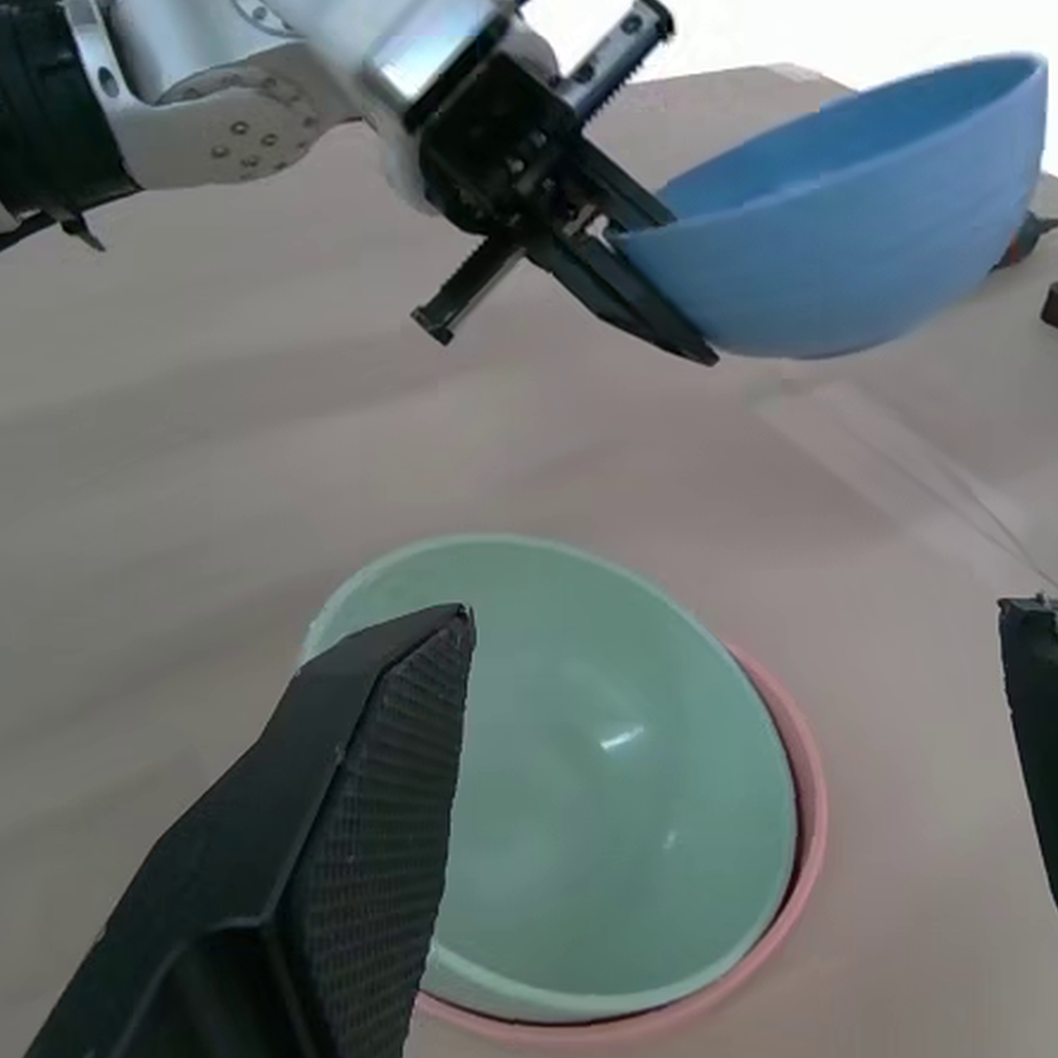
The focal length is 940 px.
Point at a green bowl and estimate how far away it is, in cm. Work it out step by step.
Pixel: (596, 797)
Opposite edges: (497, 537), (672, 1028)
Apparent size = sqrt((672 - 497)^2 + (1028 - 537)^2) = 521 px
Physical size: about 13.9 cm
Depth = focal length * physical size / apparent size = 940 * 13.9 / 521 = 25.1 cm
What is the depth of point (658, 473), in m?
0.429
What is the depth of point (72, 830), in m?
0.280
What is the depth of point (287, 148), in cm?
29.4
